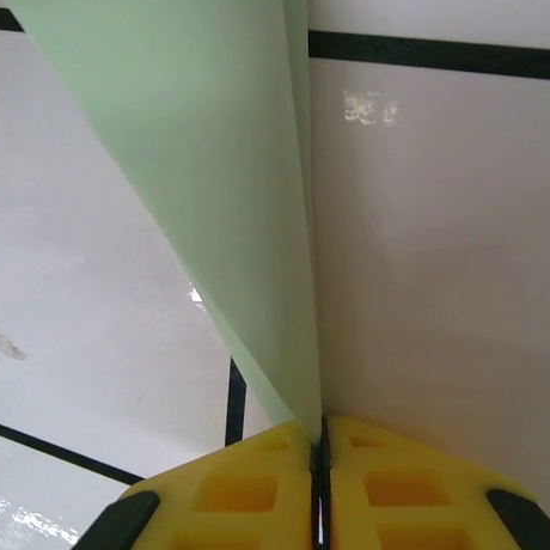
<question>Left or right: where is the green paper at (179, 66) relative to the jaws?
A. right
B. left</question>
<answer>B. left</answer>
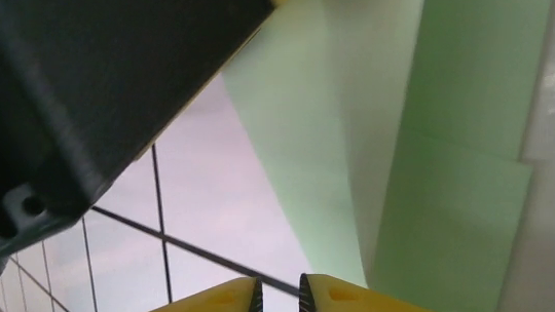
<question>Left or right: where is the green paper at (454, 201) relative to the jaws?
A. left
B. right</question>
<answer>B. right</answer>
